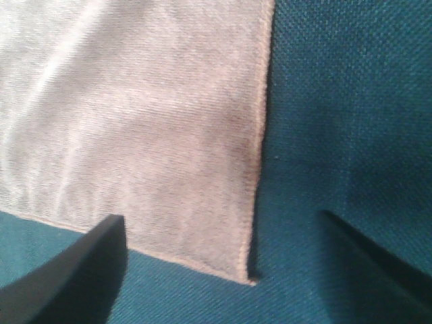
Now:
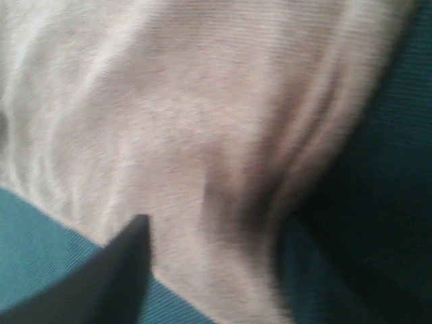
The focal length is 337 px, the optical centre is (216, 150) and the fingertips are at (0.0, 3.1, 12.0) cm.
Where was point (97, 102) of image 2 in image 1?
[47, 103]
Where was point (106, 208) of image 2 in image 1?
[58, 192]
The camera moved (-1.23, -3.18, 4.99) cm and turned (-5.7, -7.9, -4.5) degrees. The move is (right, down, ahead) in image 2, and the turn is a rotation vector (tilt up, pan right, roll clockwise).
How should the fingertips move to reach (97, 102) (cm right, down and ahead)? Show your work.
Match in image 1: (47, 103)
Lens distortion: small
Corrected for the turn = (47, 103) rotated by (5.7, 7.9, 4.5) degrees = (104, 61)
Parallax in y = 61 - 102 = -41 px
Pixels from centre = 61 - 150 = -89 px
Depth = (focal length * move down - pixels from centre * move ahead) / parallax = (337 * (-3.18) - (-89) * 4.99) / (-41) = (-1071.66 - (-444.11)) / (-41) = -627.55 / (-41) = 15.3 cm
Right of the camera = (x - centre x) * depth / focal length = (97 - 216) * 15.3 / 337 = -5.4 cm
Down from the camera = (y - centre y) * depth / focal length = (102 - 150) * 15.3 / 337 = -2.2 cm
From the fingertips = (right, down, depth) - fingertips = (-5.4, -2.2, 15.3) - (0.0, 3.1, 12.0) = (-5.4, -5.3, 3.3) cm
If I closed now, would that point be between the fingertips? no
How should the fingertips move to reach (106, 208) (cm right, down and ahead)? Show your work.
Match in image 1: (58, 192)
Lens distortion: small
Corrected for the turn = (58, 192) rotated by (5.7, 7.9, 4.5) degrees = (111, 147)
Parallax in y = 147 - 208 = -61 px
Pixels from centre = 147 - 150 = -3 px
Depth = (focal length * move down - pixels from centre * move ahead) / parallax = (337 * (-3.18) - (-3) * 4.99) / (-61) = (-1071.66 - (-14.97)) / (-61) = -1056.69 / (-61) = 17.3 cm
Right of the camera = (x - centre x) * depth / focal length = (106 - 216) * 17.3 / 337 = -5.6 cm
Down from the camera = (y - centre y) * depth / focal length = (208 - 150) * 17.3 / 337 = 3.0 cm
From the fingertips = (right, down, depth) - fingertips = (-5.6, 3.0, 17.3) - (0.0, 3.1, 12.0) = (-5.6, -0.1, 5.3) cm
If I closed now, would that point be between the fingertips? no
